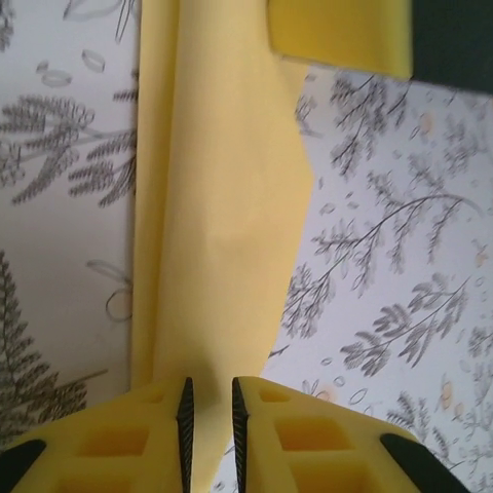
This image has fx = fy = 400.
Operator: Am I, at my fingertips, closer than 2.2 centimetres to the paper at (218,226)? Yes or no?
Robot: No
